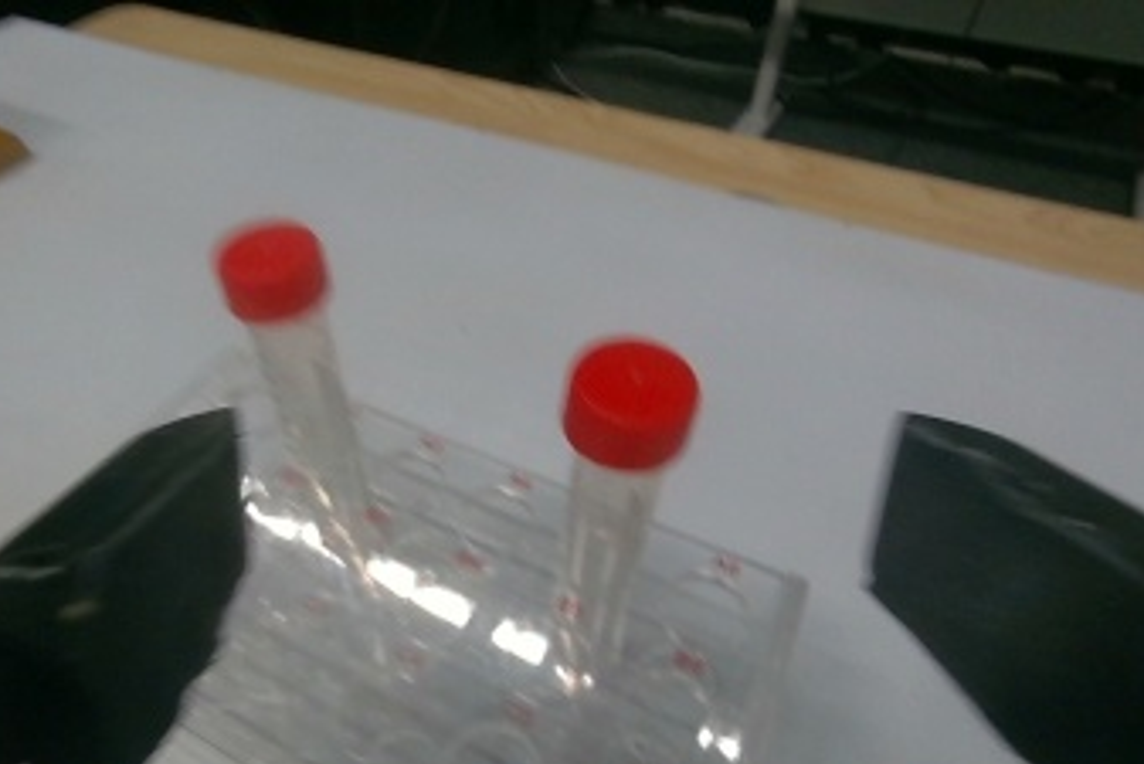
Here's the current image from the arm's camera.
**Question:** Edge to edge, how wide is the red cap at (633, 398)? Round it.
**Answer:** Approx. 0.02 meters

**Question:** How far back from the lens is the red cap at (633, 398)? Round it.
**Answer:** Approx. 0.11 meters

